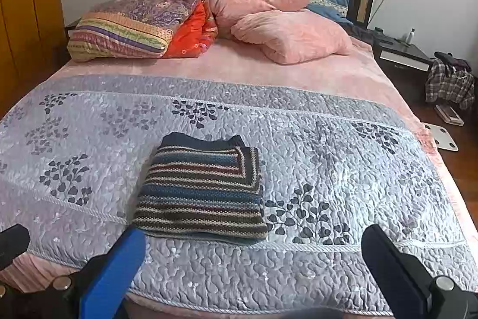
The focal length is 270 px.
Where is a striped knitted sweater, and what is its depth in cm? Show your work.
Pixel: (200, 188)
Endpoints: (143, 181), (260, 191)
Apparent span = √((260 - 143)² + (191 - 181)²) = 117 px
Actual span ≈ 25.1 cm
Depth = focal length · actual span / apparent span = 270 · 25.1 / 117 = 57.9 cm
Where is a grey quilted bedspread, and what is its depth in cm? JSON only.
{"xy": [61, 165], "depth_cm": 58.5}
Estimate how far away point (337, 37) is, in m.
1.214
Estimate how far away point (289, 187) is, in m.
0.601
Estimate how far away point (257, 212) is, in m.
0.520
